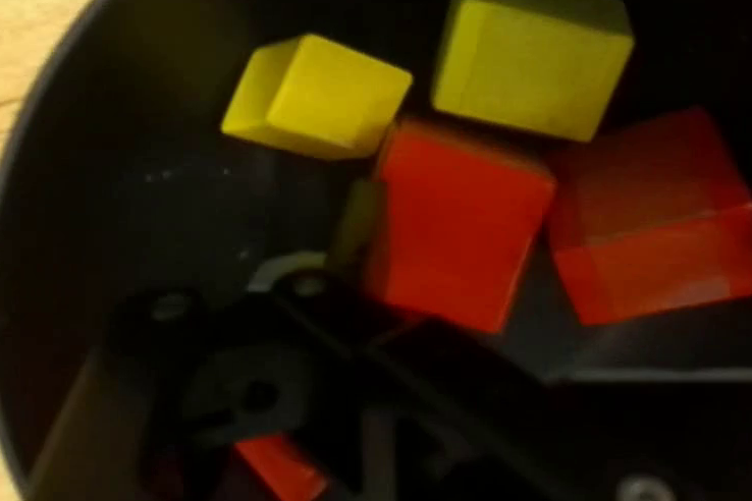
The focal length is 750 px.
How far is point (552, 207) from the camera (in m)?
0.164
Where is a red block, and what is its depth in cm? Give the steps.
Position in the image: (652, 211)
Endpoints: (549, 235), (749, 196)
Size in pixels = √((749 - 549)² + (235 - 196)²) = 204 px
True size ≈ 4.1 cm
Distance from the camera = focal length · true size / size in pixels = 750 · 4.1 / 204 = 15.1 cm
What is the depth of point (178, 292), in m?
0.107
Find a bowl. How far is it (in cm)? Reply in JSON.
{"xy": [141, 204], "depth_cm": 15.1}
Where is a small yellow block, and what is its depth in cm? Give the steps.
Position in the image: (318, 97)
Endpoints: (244, 73), (385, 130)
Size in pixels = √((385 - 244)² + (130 - 73)²) = 152 px
True size ≈ 3.2 cm
Distance from the camera = focal length · true size / size in pixels = 750 · 3.2 / 152 = 15.8 cm
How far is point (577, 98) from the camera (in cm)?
15.4
